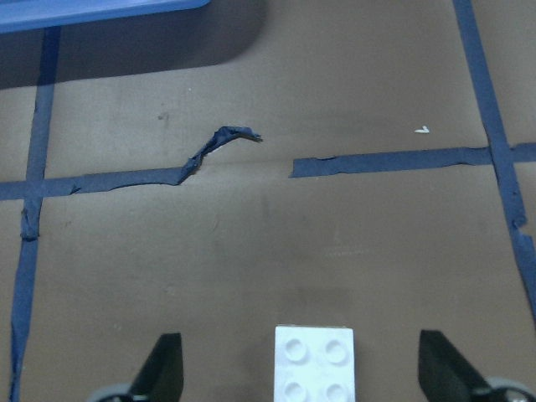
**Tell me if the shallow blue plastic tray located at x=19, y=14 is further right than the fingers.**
nope

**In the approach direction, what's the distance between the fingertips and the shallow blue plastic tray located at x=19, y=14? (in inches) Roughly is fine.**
approx. 2 in

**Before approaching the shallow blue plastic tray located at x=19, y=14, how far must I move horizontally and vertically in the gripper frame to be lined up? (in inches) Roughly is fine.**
left: 5 in, then up: 6 in

